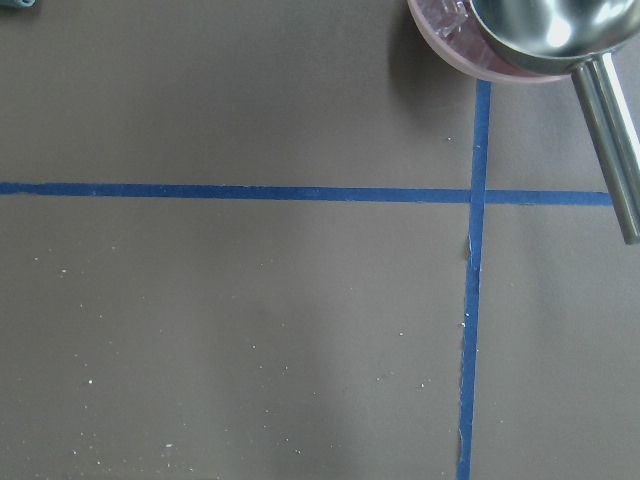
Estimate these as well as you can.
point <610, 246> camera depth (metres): 0.34
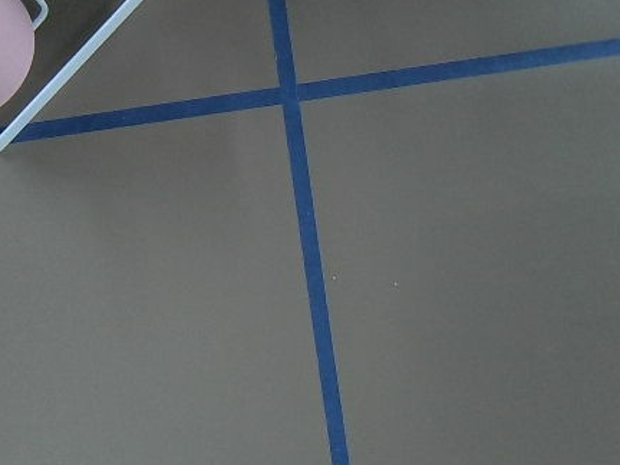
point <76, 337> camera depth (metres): 0.38
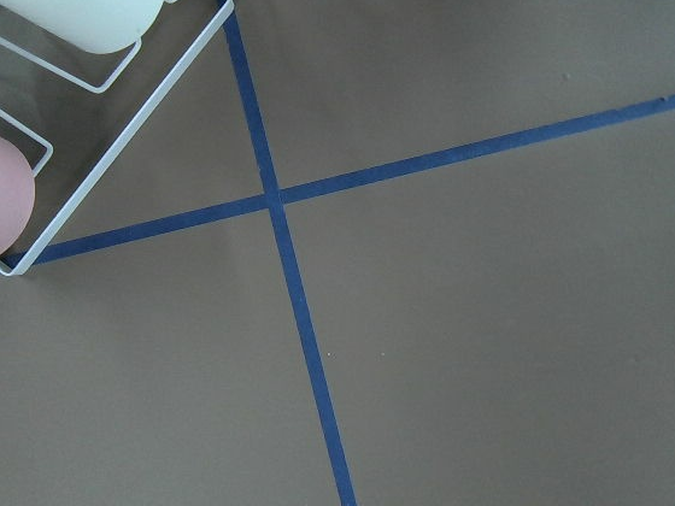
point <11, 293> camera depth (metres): 0.36
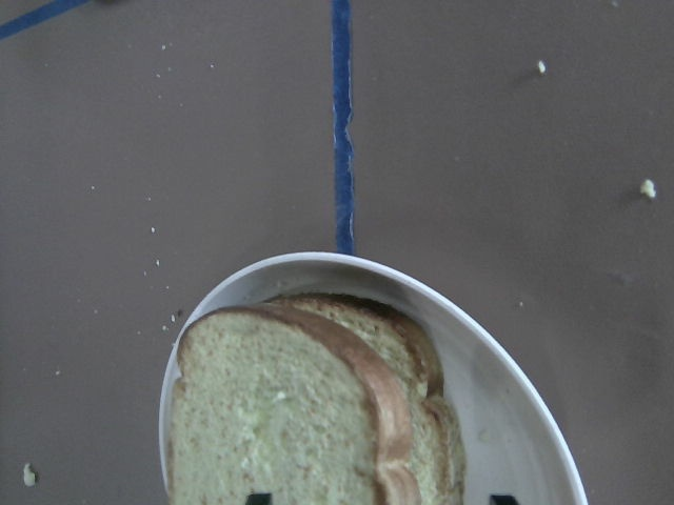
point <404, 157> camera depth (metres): 0.20
